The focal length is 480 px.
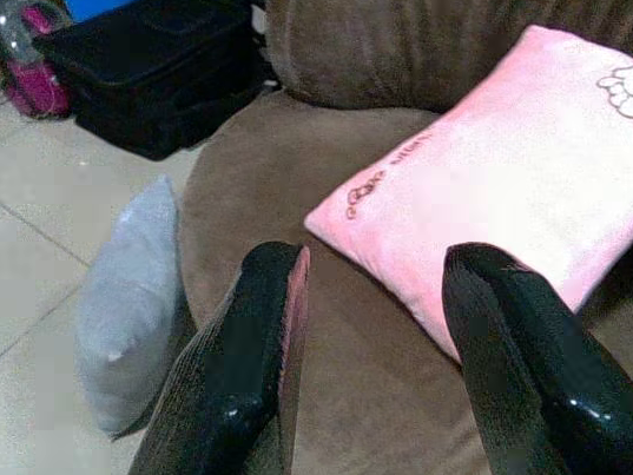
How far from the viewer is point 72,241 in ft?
3.578

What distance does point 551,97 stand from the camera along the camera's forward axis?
18.48 inches

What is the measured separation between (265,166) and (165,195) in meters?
0.150

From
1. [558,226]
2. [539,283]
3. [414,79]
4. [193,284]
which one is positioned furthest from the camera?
[414,79]

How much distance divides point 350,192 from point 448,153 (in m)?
0.107

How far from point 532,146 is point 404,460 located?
0.999 ft

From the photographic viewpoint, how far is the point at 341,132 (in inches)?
27.20

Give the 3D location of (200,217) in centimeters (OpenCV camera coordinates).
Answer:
(-14.7, -2.6, 62.0)

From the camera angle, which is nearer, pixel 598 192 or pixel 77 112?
pixel 598 192

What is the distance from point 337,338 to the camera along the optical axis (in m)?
0.484

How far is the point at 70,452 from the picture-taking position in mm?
808

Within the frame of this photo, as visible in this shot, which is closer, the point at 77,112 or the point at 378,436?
the point at 378,436

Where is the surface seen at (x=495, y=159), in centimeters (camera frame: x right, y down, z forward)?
(16.8, -7.3, 44.1)

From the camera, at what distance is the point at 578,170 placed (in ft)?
1.346

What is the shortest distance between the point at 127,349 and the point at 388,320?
0.962 feet

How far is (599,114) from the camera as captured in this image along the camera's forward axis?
43.3cm

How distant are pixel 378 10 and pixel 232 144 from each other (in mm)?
279

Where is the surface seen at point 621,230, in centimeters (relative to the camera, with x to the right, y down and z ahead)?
(26.8, -0.6, 41.0)

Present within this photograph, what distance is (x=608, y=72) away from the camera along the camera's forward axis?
46.4cm

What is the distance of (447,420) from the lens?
0.432 meters

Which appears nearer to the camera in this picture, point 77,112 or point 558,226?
point 558,226

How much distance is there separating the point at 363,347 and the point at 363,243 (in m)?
0.103

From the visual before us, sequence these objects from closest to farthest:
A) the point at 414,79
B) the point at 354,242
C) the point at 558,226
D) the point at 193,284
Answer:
the point at 558,226 → the point at 354,242 → the point at 193,284 → the point at 414,79
